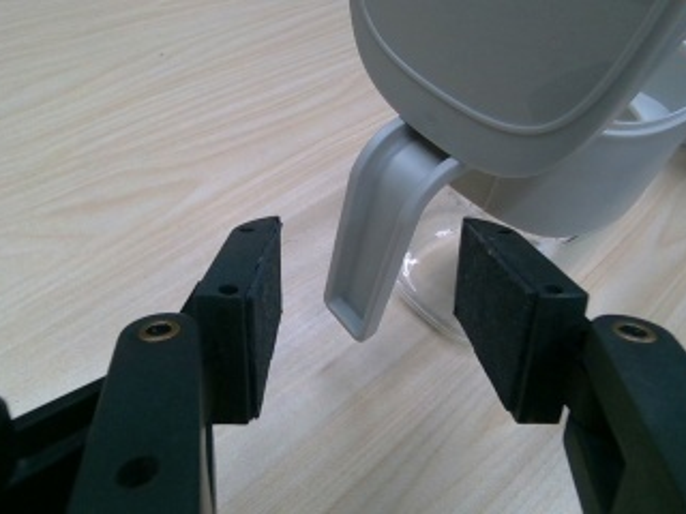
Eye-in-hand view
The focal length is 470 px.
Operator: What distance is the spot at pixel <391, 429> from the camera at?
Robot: About 16.2cm.
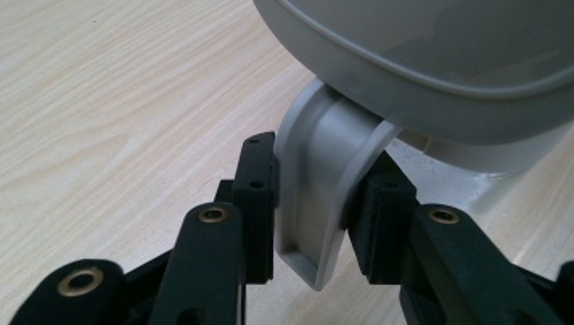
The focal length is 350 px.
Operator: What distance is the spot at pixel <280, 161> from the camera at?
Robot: About 9.3cm.
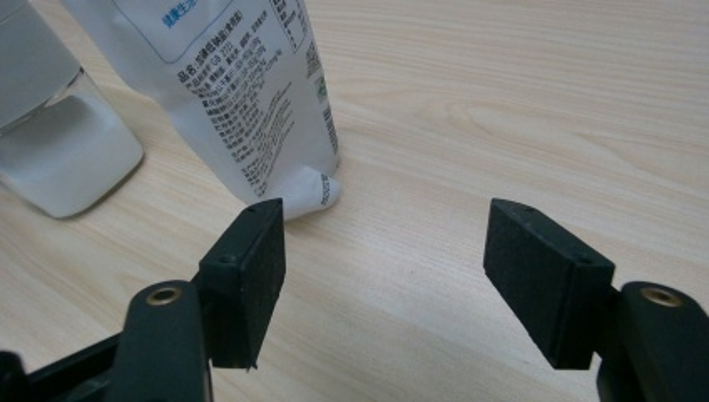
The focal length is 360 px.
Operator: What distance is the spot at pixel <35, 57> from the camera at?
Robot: About 17.3cm.
